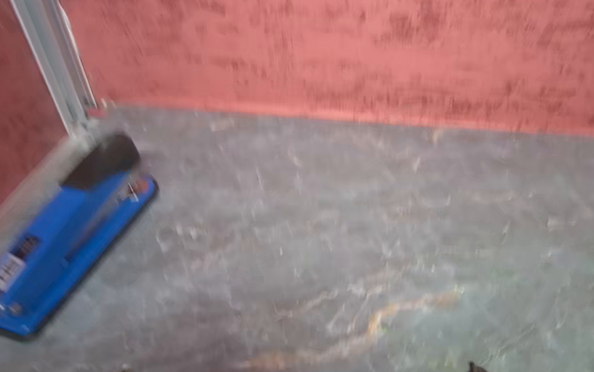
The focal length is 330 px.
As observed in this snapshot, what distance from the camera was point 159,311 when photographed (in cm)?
23.1

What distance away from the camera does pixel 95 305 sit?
23.1 cm

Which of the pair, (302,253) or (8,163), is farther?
(8,163)

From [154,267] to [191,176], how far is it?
0.359 feet

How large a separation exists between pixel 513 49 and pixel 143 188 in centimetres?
45.2

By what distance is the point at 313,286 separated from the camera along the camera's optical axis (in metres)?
0.252

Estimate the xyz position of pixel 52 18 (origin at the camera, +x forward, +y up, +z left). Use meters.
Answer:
(0.401, 0.186, 0.291)

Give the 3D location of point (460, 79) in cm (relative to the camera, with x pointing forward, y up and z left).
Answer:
(43.1, 12.9, -21.3)

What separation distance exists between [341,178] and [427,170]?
0.102 m

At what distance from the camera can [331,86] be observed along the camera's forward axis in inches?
17.52

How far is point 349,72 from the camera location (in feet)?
1.423

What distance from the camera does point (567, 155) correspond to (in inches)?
16.25

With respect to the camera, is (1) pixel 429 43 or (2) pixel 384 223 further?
(1) pixel 429 43

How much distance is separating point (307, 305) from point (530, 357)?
0.158 metres

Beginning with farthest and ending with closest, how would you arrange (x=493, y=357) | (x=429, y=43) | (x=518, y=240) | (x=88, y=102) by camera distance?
(x=88, y=102)
(x=429, y=43)
(x=518, y=240)
(x=493, y=357)

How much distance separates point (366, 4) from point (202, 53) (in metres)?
0.210

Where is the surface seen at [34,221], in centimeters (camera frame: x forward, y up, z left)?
(22.8, -2.4, 18.1)

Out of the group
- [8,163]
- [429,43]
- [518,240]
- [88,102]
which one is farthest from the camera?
[88,102]

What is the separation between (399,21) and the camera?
0.396m

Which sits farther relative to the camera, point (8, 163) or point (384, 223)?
point (8, 163)

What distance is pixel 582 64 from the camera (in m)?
0.414

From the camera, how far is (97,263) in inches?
10.07

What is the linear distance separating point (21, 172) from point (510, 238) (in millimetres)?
513
